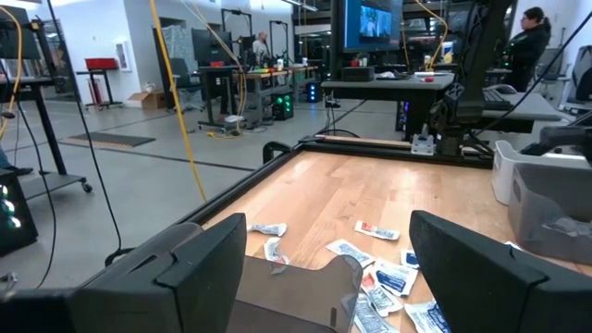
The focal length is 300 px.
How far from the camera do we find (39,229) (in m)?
2.070

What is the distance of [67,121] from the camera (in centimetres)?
480.9

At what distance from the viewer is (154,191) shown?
8.515ft

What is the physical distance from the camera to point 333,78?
119.5 centimetres

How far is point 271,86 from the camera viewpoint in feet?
16.011

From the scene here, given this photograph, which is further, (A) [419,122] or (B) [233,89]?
(B) [233,89]

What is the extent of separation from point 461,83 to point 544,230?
14.57 inches

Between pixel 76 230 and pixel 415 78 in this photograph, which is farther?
pixel 76 230

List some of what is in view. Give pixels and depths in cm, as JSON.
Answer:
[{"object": "brown tray", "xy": [288, 287], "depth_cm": 33.0}]

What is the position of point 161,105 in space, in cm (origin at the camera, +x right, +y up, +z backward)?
(-264.3, 122.9, -574.3)

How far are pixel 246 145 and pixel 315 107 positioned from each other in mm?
2086

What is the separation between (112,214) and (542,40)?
15.446 ft

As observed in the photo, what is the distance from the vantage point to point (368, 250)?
0.394m

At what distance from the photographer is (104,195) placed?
8.388 feet

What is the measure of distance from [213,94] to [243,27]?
121.2cm

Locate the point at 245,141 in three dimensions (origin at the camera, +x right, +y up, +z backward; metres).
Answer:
(-0.698, 0.365, -3.949)

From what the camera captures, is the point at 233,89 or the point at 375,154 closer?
the point at 375,154

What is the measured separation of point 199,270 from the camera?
6.9 centimetres
